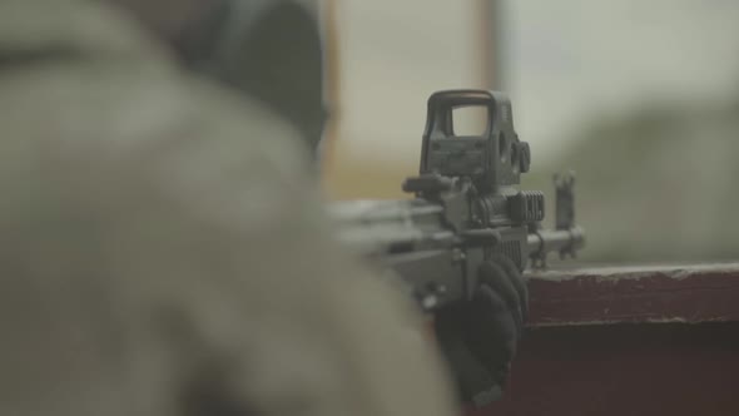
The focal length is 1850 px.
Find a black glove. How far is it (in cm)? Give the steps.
Location: (485, 331)
Endpoints: (466, 404), (504, 256)
Size in the image = √((504 − 466)² + (404 − 256)²) = 153 px
Actual size ≈ 17.0 cm
Distance = focal length × actual size / size in the image = 1850 × 17.0 / 153 = 205.6 cm
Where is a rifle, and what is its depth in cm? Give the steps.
Location: (464, 206)
Endpoints: (368, 256), (571, 173)
Size in the image = √((571 − 368)² + (256 − 173)²) = 219 px
Actual size ≈ 24.9 cm
Distance = focal length × actual size / size in the image = 1850 × 24.9 / 219 = 210.3 cm
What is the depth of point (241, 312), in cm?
123.3
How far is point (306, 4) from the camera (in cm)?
150.5
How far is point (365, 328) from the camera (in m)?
1.271
